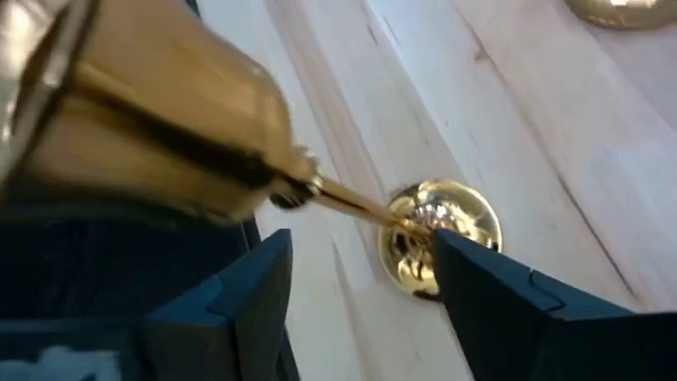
How big is the gap between the gripper tips and the brass holder at (440,204)? No need to be exact.

Something like 10 cm.

